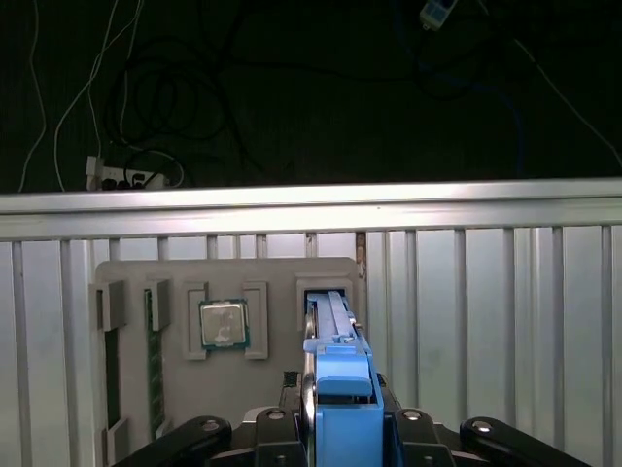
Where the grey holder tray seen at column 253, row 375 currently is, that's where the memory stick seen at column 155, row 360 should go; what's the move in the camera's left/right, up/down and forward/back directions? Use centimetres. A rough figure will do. right: 7, down: 2, forward: 2
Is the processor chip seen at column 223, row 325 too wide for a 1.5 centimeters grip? yes
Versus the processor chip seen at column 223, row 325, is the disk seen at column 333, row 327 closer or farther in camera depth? closer
